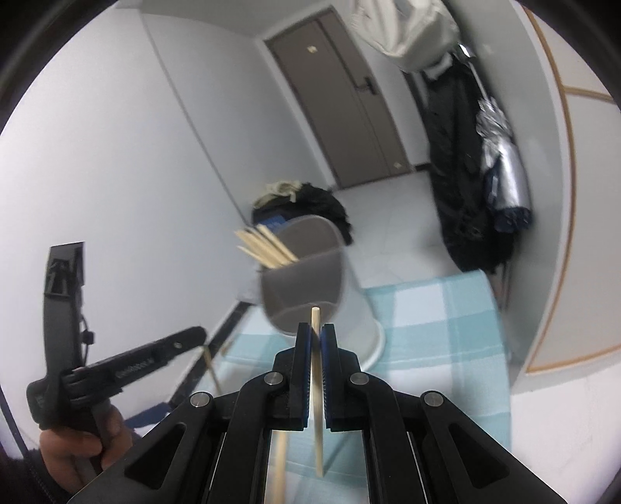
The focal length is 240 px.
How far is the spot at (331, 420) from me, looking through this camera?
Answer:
approx. 6.5 centimetres
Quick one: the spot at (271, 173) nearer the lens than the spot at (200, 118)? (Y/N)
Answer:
N
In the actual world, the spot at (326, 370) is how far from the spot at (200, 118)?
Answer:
approx. 164.8 centimetres
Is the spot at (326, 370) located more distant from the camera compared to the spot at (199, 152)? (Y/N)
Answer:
N
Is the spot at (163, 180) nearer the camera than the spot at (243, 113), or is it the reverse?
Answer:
the spot at (163, 180)
